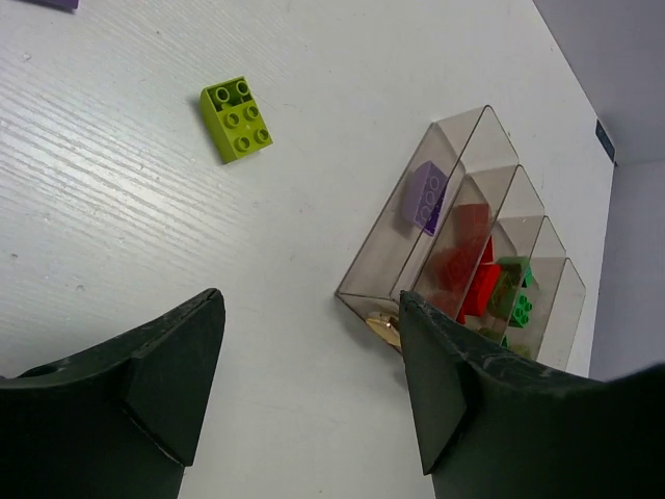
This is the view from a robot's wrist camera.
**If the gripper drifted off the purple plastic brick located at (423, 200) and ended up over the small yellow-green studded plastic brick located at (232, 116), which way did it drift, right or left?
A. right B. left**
B

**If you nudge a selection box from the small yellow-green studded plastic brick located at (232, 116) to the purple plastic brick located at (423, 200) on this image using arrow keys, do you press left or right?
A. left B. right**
B

